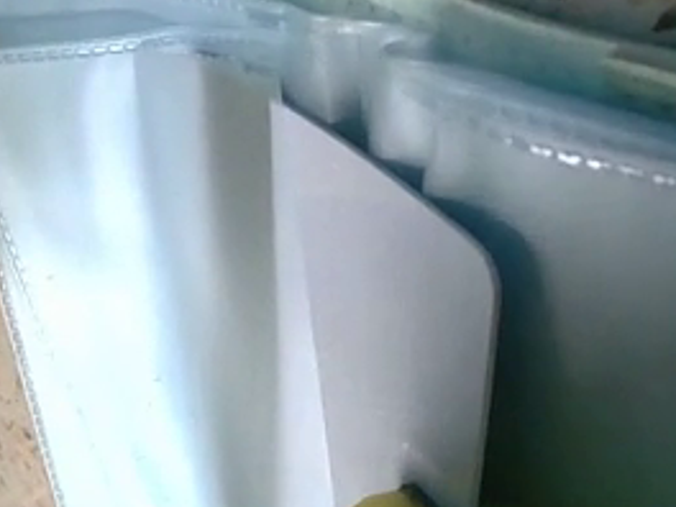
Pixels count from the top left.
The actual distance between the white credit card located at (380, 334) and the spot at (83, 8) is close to 0.055 metres.
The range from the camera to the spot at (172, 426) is 0.138 metres.
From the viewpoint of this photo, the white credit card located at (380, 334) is 0.094 metres away.
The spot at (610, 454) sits 0.081 metres from the camera.
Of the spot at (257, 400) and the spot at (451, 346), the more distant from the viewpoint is the spot at (257, 400).
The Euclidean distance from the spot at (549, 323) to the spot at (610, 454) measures 0.012 metres.
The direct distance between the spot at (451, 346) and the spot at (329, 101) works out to 0.026 metres.
